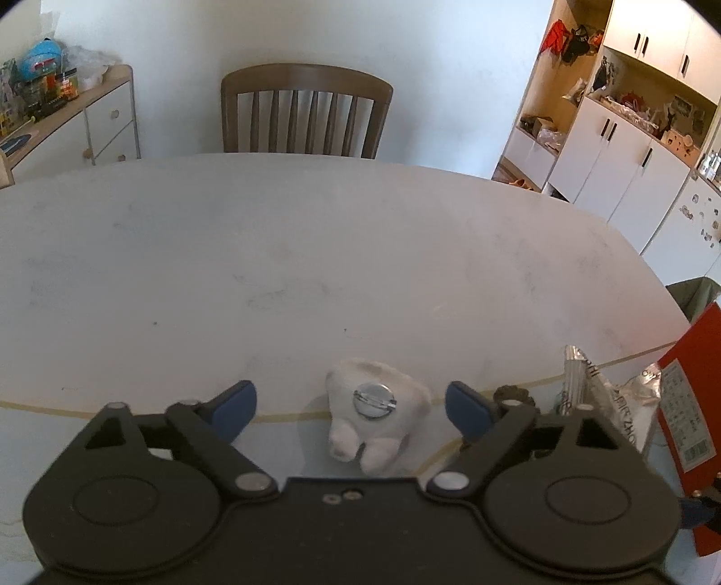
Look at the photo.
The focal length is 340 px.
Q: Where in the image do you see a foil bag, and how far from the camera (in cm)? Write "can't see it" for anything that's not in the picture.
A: [595, 396], 14.5 cm
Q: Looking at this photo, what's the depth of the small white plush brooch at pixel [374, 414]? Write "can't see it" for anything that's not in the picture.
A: About 15.0 cm.
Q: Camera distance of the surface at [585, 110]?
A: About 164.3 cm.
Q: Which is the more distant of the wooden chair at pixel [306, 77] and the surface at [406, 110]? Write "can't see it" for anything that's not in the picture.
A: The surface at [406, 110].
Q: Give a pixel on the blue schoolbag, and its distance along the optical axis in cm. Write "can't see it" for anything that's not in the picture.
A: can't see it
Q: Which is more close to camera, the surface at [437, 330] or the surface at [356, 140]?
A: The surface at [437, 330].
